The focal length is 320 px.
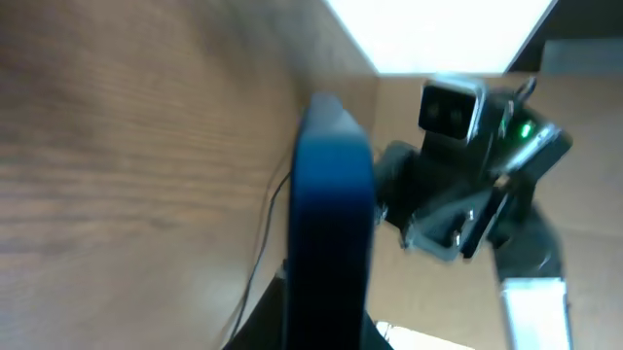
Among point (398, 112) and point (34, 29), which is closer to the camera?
point (34, 29)

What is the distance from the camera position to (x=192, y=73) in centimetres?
29.4

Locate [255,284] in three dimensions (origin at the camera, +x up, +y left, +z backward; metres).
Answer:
(-0.155, 0.084, -0.450)

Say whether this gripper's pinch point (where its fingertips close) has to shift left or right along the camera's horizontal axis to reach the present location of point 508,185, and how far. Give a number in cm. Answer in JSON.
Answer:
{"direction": "right", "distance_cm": 18.2}

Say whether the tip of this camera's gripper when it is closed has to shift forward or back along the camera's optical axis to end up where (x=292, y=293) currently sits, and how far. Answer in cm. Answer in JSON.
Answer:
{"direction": "back", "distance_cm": 4.4}

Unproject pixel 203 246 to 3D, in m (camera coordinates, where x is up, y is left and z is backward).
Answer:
(-0.077, 0.119, -0.340)

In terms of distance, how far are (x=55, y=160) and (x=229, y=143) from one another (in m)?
0.17

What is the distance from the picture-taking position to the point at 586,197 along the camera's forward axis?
798mm

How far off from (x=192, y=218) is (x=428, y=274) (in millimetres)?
828

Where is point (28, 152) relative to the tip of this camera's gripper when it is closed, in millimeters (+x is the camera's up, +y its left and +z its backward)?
(47, 167, -89)

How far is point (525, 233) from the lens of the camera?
0.28 metres

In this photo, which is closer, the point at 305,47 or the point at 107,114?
the point at 107,114

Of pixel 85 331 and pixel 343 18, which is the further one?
pixel 343 18

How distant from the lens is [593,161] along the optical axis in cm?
79.0

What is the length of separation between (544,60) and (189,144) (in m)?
0.95

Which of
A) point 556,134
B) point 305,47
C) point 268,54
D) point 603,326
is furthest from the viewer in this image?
point 603,326

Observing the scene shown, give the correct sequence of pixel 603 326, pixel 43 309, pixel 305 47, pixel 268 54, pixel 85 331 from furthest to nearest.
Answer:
pixel 603 326, pixel 305 47, pixel 268 54, pixel 85 331, pixel 43 309

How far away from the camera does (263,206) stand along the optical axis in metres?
0.44

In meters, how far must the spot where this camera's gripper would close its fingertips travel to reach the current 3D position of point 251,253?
0.35

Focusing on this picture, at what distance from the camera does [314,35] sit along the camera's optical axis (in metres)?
0.54

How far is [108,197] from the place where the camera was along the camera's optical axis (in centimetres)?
23.3

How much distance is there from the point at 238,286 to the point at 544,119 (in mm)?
870

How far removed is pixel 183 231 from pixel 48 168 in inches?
5.25

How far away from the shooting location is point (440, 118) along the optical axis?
237 millimetres

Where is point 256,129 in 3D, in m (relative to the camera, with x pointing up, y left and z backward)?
(0.058, 0.074, -0.405)

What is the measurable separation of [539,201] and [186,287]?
896 millimetres

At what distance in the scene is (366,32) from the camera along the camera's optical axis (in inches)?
27.57
